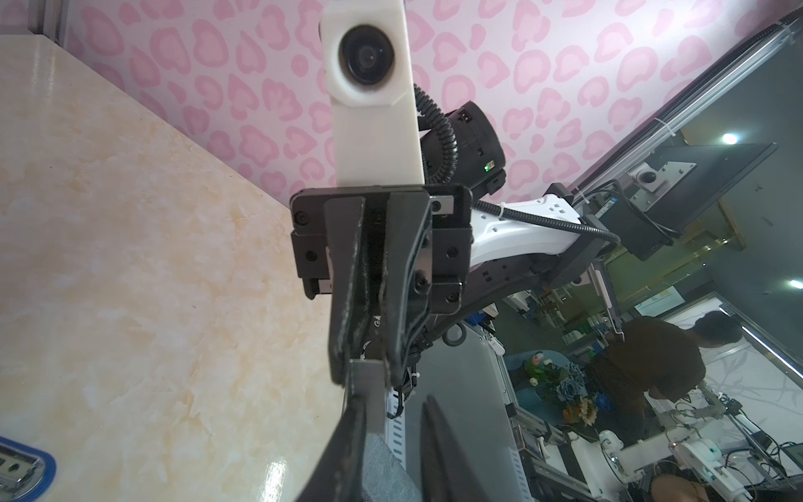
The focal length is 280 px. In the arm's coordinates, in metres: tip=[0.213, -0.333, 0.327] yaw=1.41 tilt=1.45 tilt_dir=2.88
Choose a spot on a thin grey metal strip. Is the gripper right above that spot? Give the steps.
Thin grey metal strip: at (369, 404)
Spot straight below the gripper: below the image
Gap right in the image ≈ -0.009 m
Gap up in the image ≈ 0.000 m
Image right, in the arm's axes = (cos(yaw), sin(yaw)) = (cos(1.41), sin(1.41)) = (0.160, 0.987)
Image up, in the arm's axes = (-sin(yaw), cos(yaw)) = (-0.987, 0.160)
Move = gap right · image right + gap up · image up = -0.009 · (0.160, 0.987) + 0.000 · (-0.987, 0.160) = (-0.001, -0.009) m
Target = tip + move = (0.213, -0.333) + (-0.001, -0.009) = (0.212, -0.342) m
Distance to move = √((-0.001)² + (-0.009)²) = 0.009 m
Lined up (within 0.02 m)? 0.009 < 0.02, so yes
